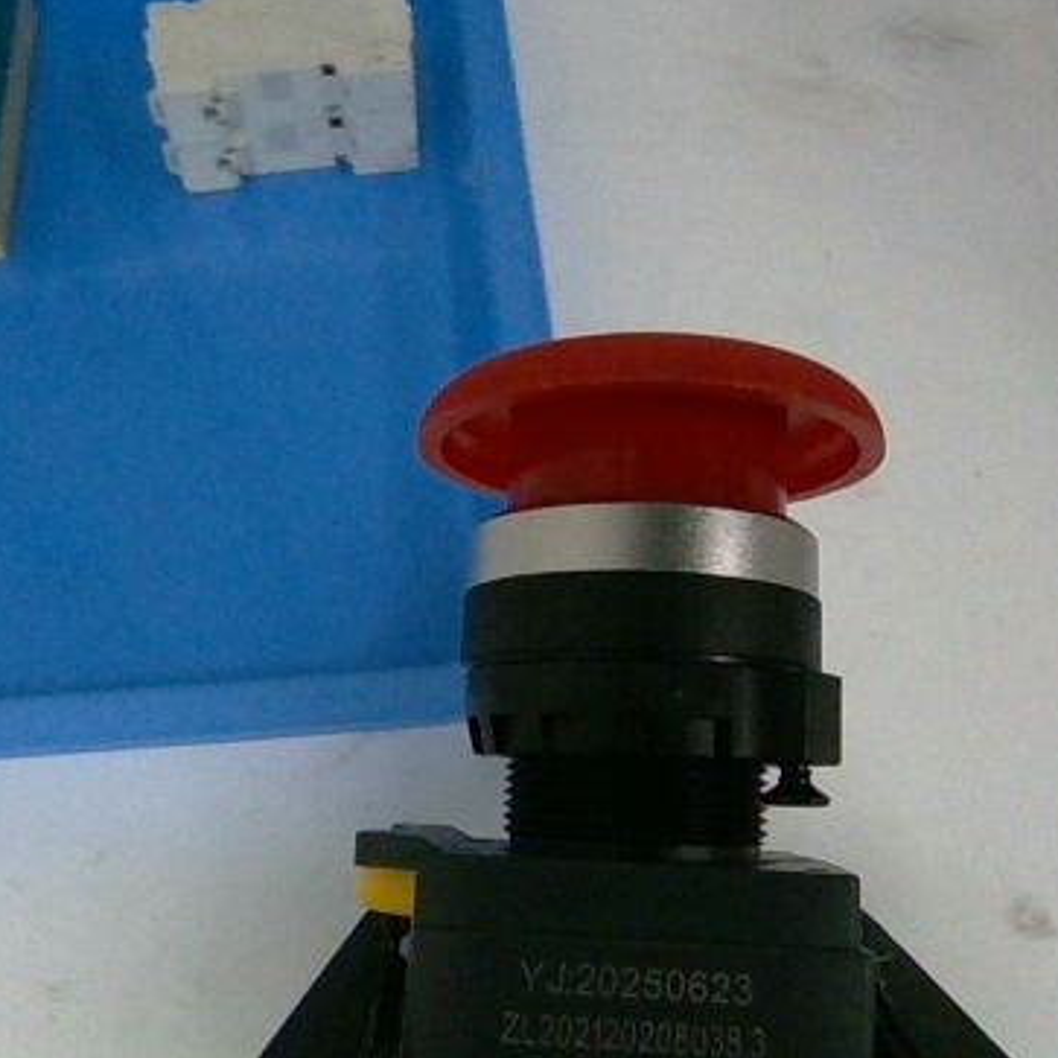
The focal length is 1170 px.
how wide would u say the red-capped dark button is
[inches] 0.5
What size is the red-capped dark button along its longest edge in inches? 1.3
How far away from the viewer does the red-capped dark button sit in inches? 3.3
